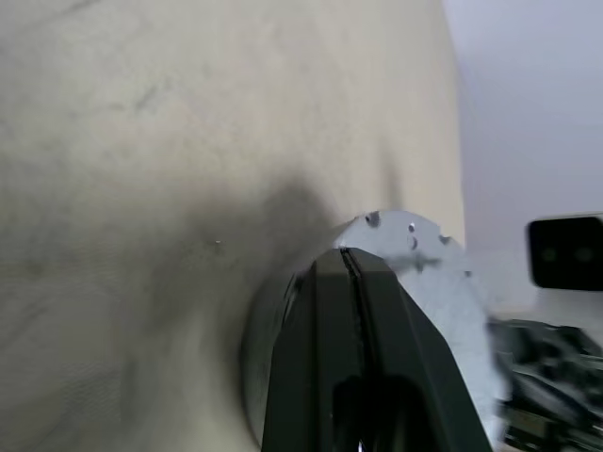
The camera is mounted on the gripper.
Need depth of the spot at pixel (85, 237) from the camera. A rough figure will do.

around 8 cm

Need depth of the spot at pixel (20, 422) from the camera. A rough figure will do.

around 7 cm

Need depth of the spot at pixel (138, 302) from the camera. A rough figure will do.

around 9 cm

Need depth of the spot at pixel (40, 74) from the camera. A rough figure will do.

around 7 cm

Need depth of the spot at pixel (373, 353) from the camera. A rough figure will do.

around 6 cm

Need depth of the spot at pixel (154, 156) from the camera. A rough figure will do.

around 10 cm

